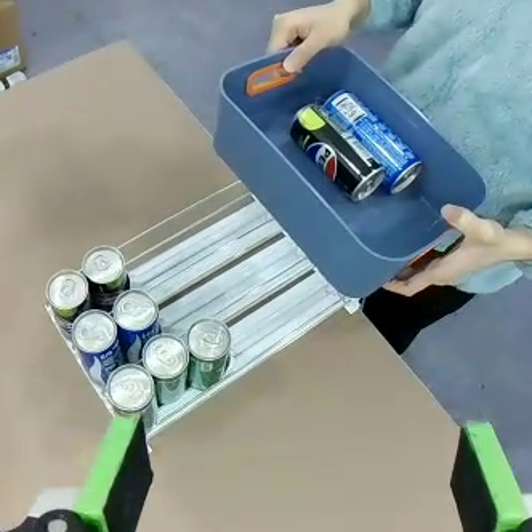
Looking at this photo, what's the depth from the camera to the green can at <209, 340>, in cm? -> ~63.9 centimeters
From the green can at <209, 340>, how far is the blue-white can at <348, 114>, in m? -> ~0.303 meters
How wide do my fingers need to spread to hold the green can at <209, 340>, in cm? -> ~4.5 centimeters
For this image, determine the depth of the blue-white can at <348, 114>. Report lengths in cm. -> ~64.6 centimeters
